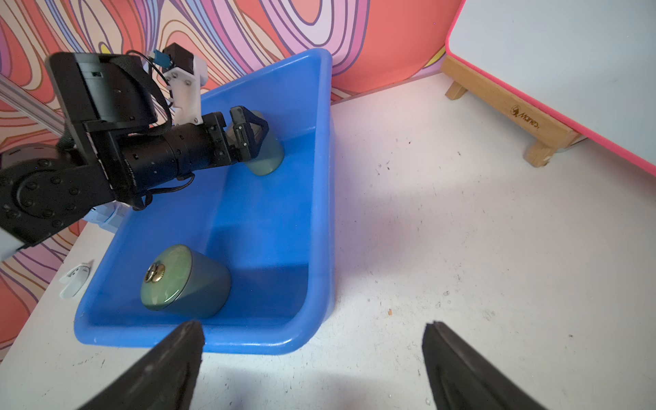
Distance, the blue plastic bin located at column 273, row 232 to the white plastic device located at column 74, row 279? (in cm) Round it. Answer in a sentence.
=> That's roughly 48 centimetres.
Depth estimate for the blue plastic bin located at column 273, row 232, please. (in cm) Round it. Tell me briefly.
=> Depth: 38 centimetres.
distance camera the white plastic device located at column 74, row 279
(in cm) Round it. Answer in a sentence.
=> I'd say 50 centimetres.
